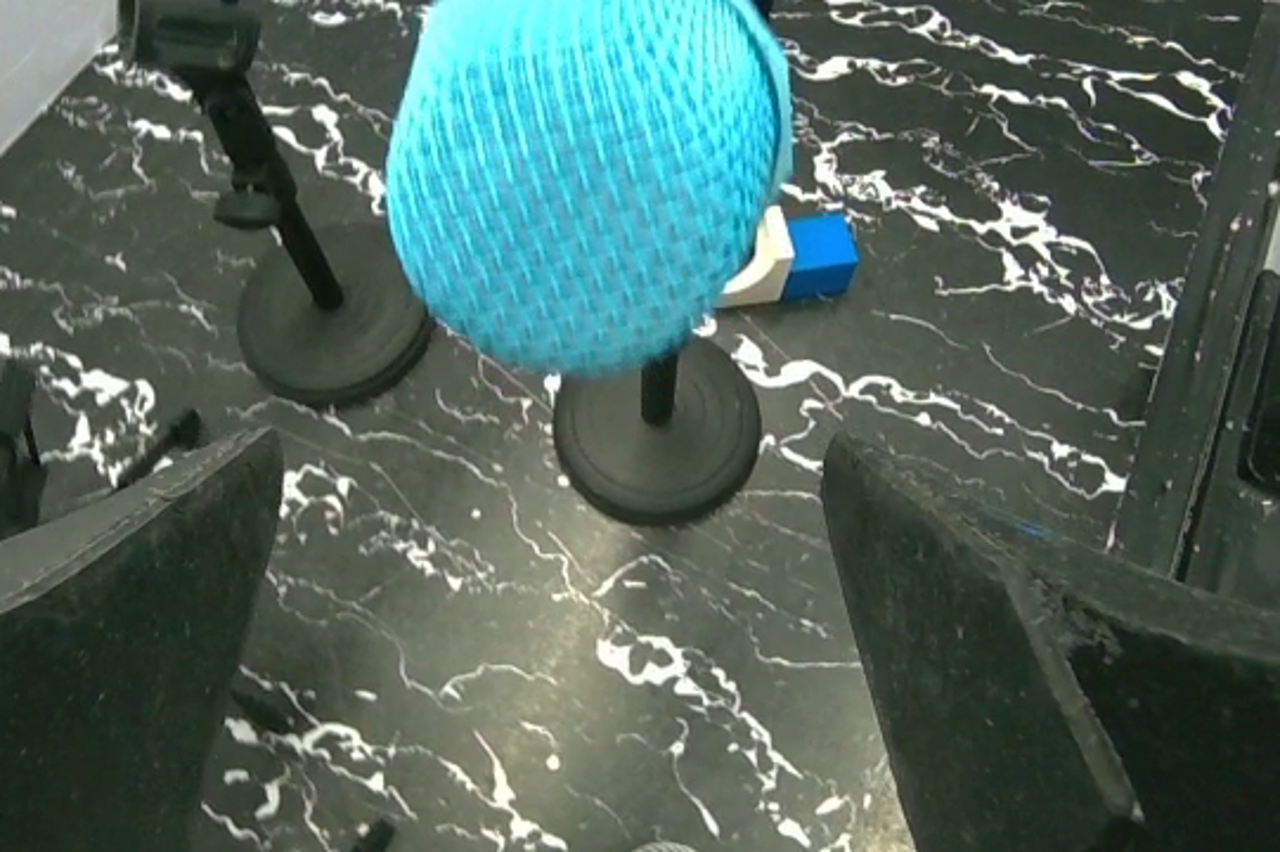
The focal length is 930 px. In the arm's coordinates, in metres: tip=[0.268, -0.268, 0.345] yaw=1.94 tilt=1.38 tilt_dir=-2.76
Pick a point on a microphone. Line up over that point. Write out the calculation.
Microphone: pixel (587, 164)
Going straight down, the gripper lands at: (550, 456)
Gap right in the picture ~ 0.008 m
Gap up in the picture ~ 0.004 m
Picture right, in the arm's axes = (cos(yaw), sin(yaw)) = (cos(1.94), sin(1.94)) = (-0.361, 0.933)
Picture up, in the arm's axes = (-sin(yaw), cos(yaw)) = (-0.933, -0.361)
Move = gap right * picture right + gap up * picture up = 0.008 * (-0.361, 0.933) + 0.004 * (-0.933, -0.361) = (-0.007, 0.006) m
New position = tip + move = (0.268, -0.268) + (-0.007, 0.006) = (0.261, -0.262) m
Distance to move = sqrt((-0.007)**2 + 0.006**2) = 0.009 m
Lined up already (within 0.02 m)? 0.009 < 0.02, so yes
